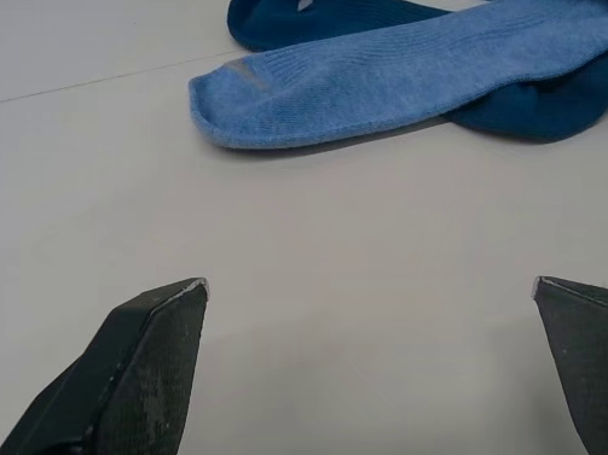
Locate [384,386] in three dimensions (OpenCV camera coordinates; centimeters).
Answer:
(1.9, 3.7, 11.0)

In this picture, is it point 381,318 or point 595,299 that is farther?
point 381,318

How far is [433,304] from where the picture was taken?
0.408 ft

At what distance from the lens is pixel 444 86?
7.63 inches

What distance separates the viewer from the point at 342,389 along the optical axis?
110 millimetres

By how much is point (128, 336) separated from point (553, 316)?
0.07 m

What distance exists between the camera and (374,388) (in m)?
0.11

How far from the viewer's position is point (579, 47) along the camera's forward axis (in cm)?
18.9

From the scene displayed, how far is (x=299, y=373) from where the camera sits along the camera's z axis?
0.368ft

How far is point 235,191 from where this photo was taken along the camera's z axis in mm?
172

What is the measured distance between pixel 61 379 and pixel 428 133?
6.01 inches

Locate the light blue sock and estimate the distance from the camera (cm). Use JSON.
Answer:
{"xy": [427, 73], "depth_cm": 20.1}

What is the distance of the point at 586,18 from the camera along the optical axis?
208mm

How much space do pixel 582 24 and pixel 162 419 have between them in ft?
0.72

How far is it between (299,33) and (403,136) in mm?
102

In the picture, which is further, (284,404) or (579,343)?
(284,404)

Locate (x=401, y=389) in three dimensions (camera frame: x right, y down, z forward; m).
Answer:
(0.023, 0.038, 0.109)

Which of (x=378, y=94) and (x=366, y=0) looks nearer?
(x=378, y=94)
